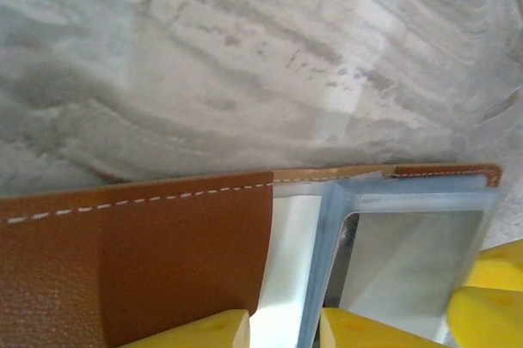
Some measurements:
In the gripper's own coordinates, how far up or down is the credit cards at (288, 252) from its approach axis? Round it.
up 2 centimeters
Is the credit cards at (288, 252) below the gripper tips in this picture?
no
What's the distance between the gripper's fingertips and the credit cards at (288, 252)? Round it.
approx. 2 centimeters
